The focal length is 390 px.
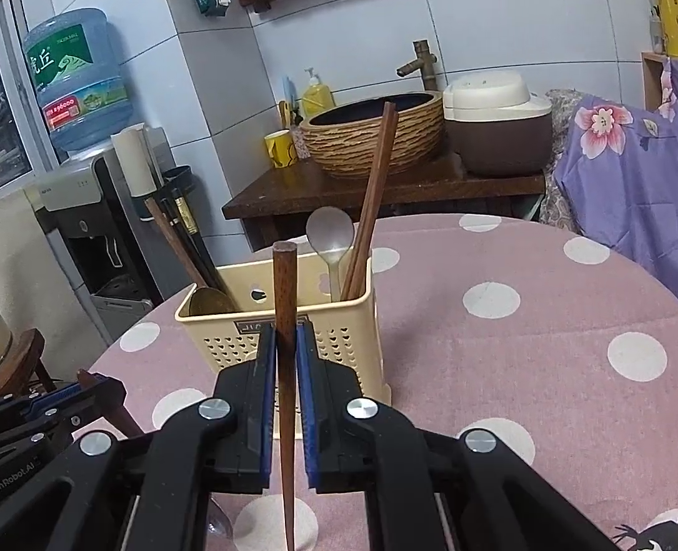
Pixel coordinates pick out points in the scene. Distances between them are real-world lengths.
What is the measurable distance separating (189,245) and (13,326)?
95.1cm

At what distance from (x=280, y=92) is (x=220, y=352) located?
115.9cm

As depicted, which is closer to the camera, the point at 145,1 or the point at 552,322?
the point at 552,322

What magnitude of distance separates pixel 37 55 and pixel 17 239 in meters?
0.53

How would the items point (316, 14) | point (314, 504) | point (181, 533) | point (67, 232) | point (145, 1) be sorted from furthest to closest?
point (316, 14) → point (67, 232) → point (145, 1) → point (314, 504) → point (181, 533)

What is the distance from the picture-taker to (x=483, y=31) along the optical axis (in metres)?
0.91

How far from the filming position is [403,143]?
0.81 metres

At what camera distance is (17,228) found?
810 mm

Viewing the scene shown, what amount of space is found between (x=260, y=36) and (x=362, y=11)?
0.37 metres

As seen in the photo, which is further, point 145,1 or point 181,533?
point 145,1

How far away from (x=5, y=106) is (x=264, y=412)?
1329 millimetres

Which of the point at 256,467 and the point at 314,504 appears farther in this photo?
the point at 314,504

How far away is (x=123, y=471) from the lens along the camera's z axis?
0.06 m

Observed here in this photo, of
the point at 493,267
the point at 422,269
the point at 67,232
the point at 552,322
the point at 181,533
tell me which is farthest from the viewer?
the point at 67,232

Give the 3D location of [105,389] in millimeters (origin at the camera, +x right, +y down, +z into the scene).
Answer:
(-123, 66, 175)

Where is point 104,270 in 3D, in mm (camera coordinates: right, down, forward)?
(-700, -3, 1003)

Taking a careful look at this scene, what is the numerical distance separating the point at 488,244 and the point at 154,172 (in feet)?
2.46

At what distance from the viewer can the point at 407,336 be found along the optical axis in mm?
419

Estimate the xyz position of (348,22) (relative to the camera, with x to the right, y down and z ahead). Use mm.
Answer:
(53, -777, 1005)

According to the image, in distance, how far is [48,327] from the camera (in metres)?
0.91

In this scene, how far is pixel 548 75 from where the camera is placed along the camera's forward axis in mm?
924

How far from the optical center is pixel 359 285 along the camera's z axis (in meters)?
0.28

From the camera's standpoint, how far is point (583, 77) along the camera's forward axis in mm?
883
